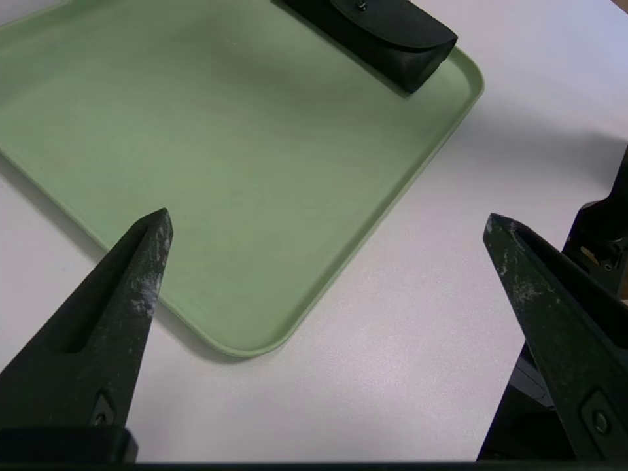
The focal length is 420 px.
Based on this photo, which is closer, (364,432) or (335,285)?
(364,432)

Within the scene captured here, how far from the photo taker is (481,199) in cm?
36.7

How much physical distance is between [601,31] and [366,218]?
0.52 m

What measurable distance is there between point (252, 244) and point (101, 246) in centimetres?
9.1

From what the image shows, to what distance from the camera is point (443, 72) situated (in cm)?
42.3

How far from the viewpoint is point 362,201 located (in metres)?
0.32

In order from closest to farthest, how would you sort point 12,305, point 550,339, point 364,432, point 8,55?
point 550,339 < point 12,305 < point 364,432 < point 8,55

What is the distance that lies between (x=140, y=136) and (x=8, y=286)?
0.400ft

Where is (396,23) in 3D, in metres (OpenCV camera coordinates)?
(0.072, -0.186, 0.372)

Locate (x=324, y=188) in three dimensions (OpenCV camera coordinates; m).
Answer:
(0.007, -0.034, 0.311)

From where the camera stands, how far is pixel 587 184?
1.409 feet

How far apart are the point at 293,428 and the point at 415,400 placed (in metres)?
0.08

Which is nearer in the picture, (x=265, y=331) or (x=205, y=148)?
(x=265, y=331)

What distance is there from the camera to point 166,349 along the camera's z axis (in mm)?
229

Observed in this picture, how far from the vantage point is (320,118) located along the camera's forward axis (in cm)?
34.0

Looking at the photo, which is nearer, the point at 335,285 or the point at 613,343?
the point at 613,343

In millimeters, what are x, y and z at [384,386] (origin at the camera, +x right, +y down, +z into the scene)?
(44, 94, 264)

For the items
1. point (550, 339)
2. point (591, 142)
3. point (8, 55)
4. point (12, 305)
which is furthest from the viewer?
point (591, 142)

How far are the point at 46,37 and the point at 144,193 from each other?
0.14 metres

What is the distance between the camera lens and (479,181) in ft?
1.23

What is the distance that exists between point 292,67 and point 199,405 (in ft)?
0.89

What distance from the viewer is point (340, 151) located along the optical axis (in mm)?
332

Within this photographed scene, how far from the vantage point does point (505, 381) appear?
0.975 ft
